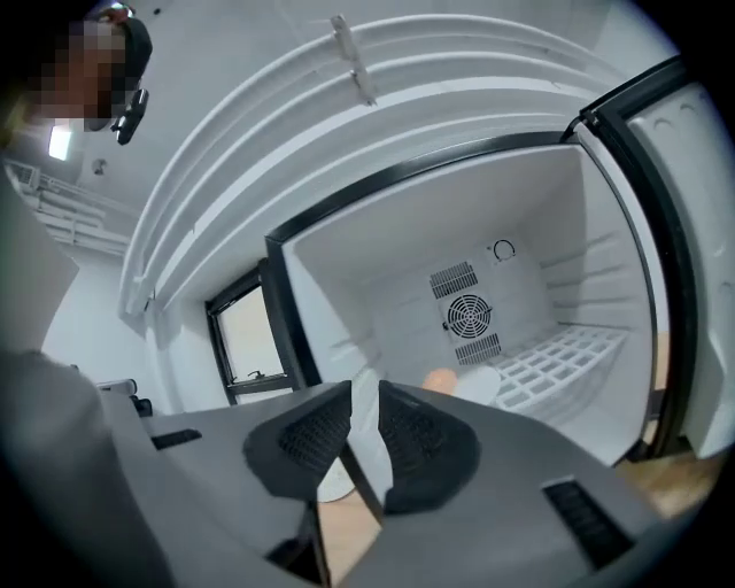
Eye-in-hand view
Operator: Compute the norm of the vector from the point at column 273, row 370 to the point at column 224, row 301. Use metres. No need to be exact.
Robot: 0.79 metres.
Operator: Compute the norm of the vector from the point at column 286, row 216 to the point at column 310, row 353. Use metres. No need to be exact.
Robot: 0.95 metres.
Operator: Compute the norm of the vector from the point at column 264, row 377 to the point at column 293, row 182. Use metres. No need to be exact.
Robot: 1.39 metres.
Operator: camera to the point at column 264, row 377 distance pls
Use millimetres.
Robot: 1177 millimetres.
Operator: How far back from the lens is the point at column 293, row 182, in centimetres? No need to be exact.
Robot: 84 centimetres.
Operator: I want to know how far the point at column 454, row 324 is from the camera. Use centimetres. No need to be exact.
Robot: 30 centimetres.
